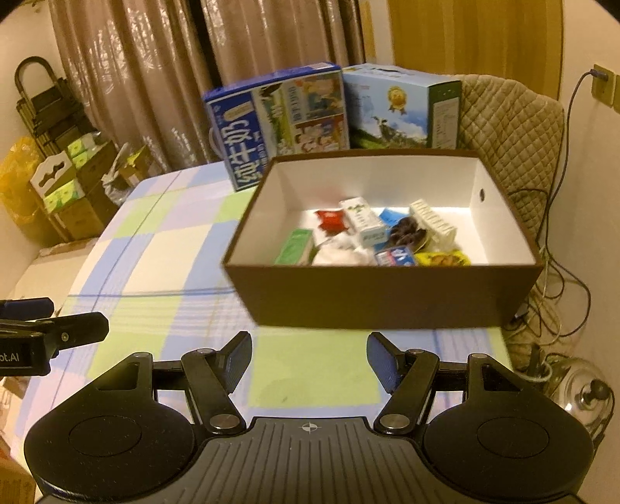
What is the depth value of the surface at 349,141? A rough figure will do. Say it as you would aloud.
Sixty-one centimetres

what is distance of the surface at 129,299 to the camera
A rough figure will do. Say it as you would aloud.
Forty-five centimetres

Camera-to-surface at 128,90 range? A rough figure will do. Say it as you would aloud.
One hundred twenty-six centimetres

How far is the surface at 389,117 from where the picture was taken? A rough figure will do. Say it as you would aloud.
Fifty-one centimetres

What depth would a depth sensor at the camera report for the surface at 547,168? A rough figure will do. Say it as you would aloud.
Fifty-eight centimetres

